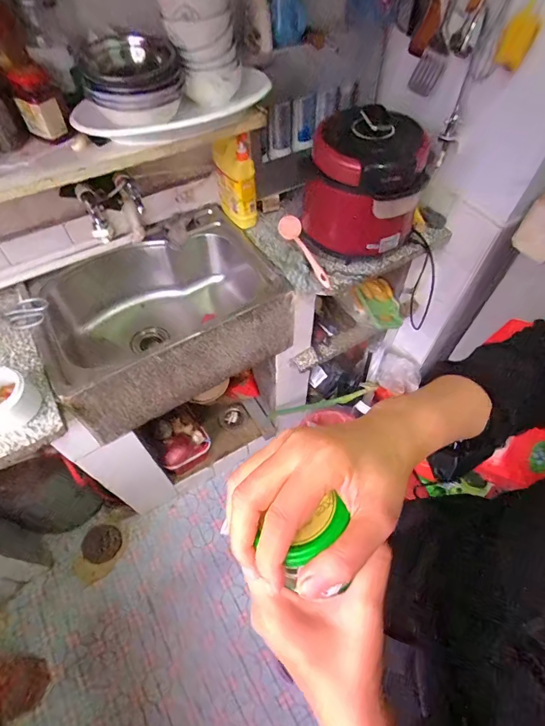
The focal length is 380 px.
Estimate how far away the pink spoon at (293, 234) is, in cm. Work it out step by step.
Opposite edges: (287, 215), (324, 288)
Actual span across the line of sight ≈ 21.0 cm
Apparent span = √((324 - 287)² + (288 - 215)²) = 82 px
Depth = focal length × actual span / apparent span = 380 × 21.0 / 82 = 97.3 cm
